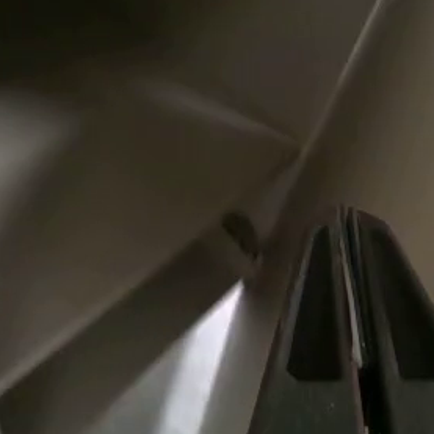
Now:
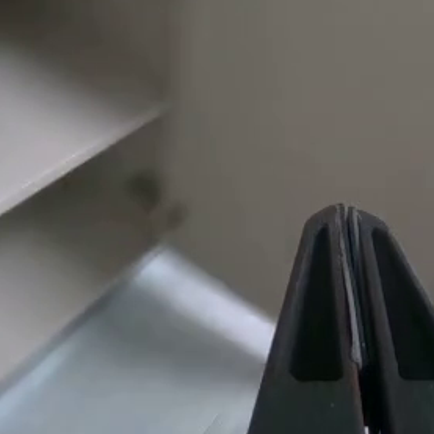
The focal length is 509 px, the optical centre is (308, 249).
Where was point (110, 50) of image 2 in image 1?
[232, 84]
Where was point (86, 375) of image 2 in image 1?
[146, 419]
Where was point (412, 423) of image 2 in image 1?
on the gripper
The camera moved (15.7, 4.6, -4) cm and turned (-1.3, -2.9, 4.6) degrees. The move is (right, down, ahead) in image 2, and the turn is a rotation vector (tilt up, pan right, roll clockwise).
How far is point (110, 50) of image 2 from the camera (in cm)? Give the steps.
In image 1: (232, 84)
Lens distortion: small
Corrected for the turn = (232, 84) rotated by (1.3, 2.9, -4.6) degrees = (244, 78)
Disparity in x = 244 − 110 = 134 px
Pixels from centre = 244 − 308 = -64 px
Depth = (focal length × move right − pixels from centre × move ahead) / disparity = (509 × 15.7 − (-64) × (-4)) / 134 = (7991.3 − 256) / 134 = 7735.3 / 134 = 57.7 cm
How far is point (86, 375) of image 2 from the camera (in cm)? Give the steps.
In image 1: (146, 419)
Lens distortion: small
Corrected for the turn = (146, 419) rotated by (1.3, 2.9, -4.6) degrees = (188, 415)
Disparity in x = 188 − 86 = 102 px
Pixels from centre = 188 − 308 = -120 px
Depth = (focal length × move right − pixels from centre × move ahead) / disparity = (509 × 15.7 − (-120) × (-4)) / 102 = (7991.3 − 480) / 102 = 7511.3 / 102 = 73.6 cm
